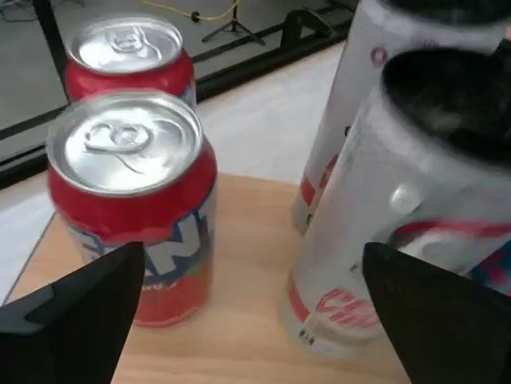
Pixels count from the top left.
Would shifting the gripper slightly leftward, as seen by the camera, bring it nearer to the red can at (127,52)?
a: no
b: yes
b
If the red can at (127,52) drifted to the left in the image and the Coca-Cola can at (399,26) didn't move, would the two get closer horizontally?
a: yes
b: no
b
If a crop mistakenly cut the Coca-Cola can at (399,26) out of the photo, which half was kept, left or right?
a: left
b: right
a
